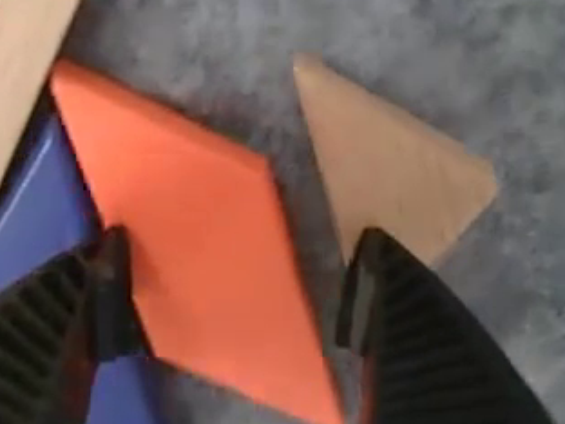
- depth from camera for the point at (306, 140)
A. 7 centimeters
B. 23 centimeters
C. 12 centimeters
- C
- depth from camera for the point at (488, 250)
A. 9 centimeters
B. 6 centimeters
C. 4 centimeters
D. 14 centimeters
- D
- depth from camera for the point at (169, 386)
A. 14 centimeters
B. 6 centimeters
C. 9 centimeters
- A
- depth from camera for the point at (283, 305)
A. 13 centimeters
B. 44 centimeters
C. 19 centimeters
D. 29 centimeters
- A
